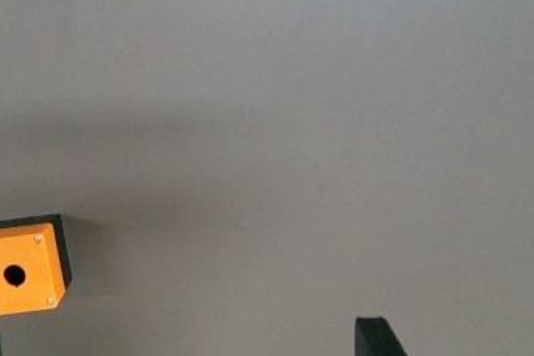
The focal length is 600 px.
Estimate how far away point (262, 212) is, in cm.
63.9
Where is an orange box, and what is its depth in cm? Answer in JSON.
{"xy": [22, 263], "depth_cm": 58.3}
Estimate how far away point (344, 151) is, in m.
0.628
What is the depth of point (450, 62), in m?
0.612
